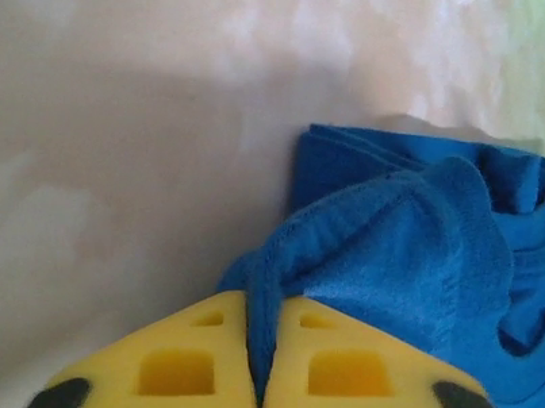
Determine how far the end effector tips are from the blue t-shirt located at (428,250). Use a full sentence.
The separation between the fingertips and the blue t-shirt located at (428,250) measures 0.04 m.
